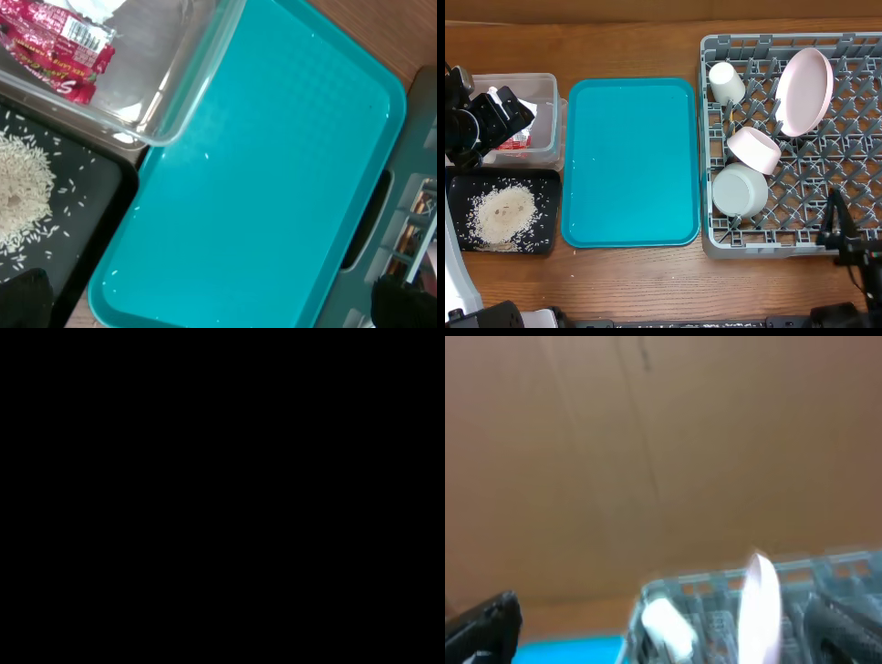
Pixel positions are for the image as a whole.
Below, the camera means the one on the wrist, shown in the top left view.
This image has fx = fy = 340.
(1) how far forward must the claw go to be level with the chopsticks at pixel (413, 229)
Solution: 10.5 in along the approach axis.
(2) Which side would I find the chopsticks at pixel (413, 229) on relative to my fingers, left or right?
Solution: Pretty sure it's right.
